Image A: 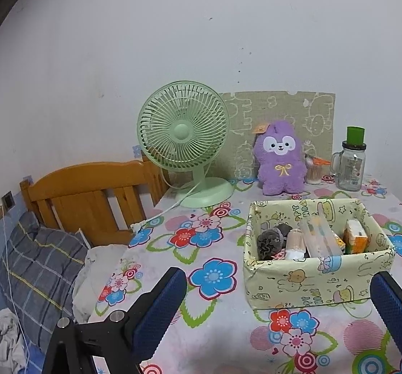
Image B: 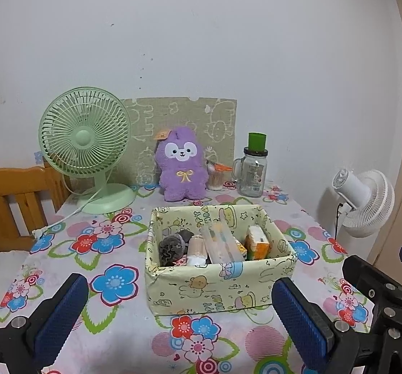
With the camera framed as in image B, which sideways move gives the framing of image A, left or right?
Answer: left
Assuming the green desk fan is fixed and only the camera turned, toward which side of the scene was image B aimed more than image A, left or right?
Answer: right
